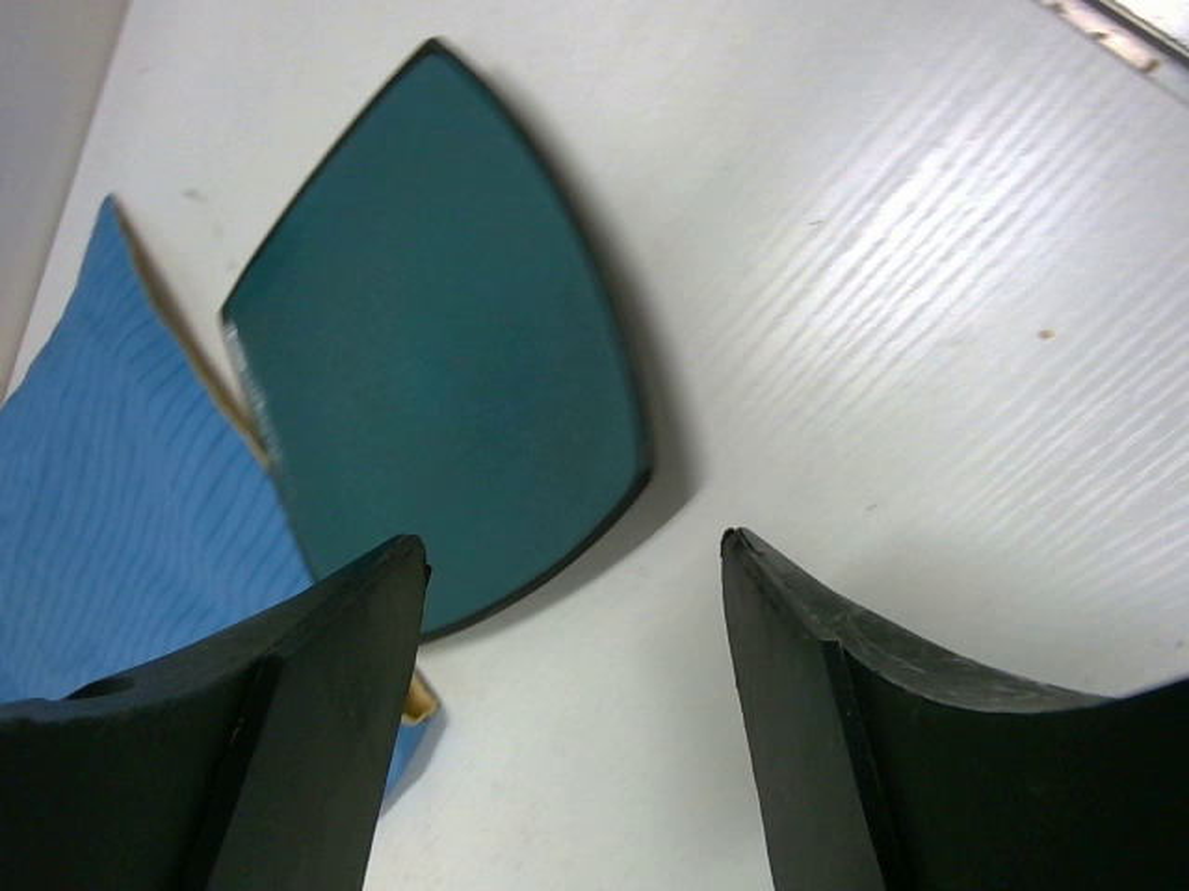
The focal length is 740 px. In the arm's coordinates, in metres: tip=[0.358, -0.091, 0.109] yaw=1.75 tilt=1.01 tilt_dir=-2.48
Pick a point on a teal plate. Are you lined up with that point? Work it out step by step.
Teal plate: at (422, 325)
Going straight down, the gripper lands at: (751, 508)
Error right in the picture ≈ -0.115 m
Error up in the picture ≈ 0.062 m
Picture right, in the arm's axes = (cos(yaw), sin(yaw)) = (cos(1.75), sin(1.75)) = (-0.178, 0.984)
Picture up, in the arm's axes = (-sin(yaw), cos(yaw)) = (-0.984, -0.178)
Move = error right × picture right + error up × picture up = -0.115 × (-0.178, 0.984) + 0.062 × (-0.984, -0.178) = (-0.041, -0.124) m
Target = tip + move = (0.358, -0.091) + (-0.041, -0.124) = (0.317, -0.215) m
Distance to move = √((-0.041)² + (-0.124)²) = 0.131 m
Lined up (within 0.02 m)? 0.131 ≥ 0.02, so no
